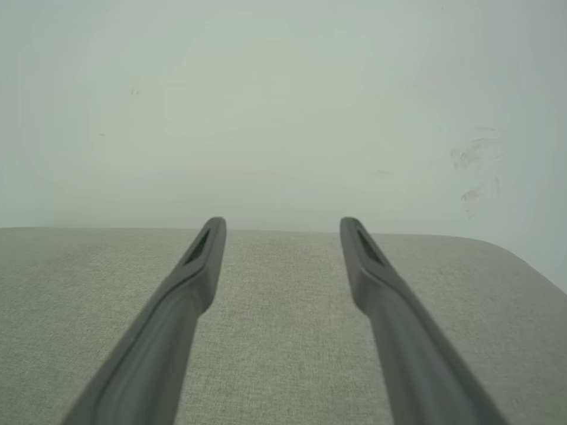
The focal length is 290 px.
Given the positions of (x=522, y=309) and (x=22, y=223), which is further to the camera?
(x=22, y=223)

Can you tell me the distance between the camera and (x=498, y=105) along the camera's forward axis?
586 mm

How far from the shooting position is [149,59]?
1.967ft

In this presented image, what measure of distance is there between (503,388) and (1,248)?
71.9cm

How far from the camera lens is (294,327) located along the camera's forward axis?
0.300m

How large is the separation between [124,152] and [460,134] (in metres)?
0.765

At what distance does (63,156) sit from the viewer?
697 mm

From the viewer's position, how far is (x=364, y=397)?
0.777 feet

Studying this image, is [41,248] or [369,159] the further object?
[369,159]

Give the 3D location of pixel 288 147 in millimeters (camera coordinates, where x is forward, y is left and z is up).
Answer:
(647, -11, 147)

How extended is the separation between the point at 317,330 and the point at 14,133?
2.857 ft

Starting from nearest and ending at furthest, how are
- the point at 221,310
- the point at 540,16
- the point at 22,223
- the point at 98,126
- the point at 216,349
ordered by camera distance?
the point at 216,349 → the point at 221,310 → the point at 540,16 → the point at 98,126 → the point at 22,223

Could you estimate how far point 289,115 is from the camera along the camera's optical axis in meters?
0.621

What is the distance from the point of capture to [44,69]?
2.045 feet

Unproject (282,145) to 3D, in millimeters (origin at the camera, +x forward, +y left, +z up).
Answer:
(647, 2, 151)

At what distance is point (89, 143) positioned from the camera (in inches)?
26.68

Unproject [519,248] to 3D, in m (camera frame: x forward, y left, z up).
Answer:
(0.705, -0.586, -0.090)

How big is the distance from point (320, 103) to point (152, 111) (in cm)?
37.5

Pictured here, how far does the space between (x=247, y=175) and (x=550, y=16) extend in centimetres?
68.0

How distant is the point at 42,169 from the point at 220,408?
799mm

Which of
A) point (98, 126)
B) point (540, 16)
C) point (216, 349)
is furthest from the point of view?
point (98, 126)

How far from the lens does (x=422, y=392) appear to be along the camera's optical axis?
0.182ft
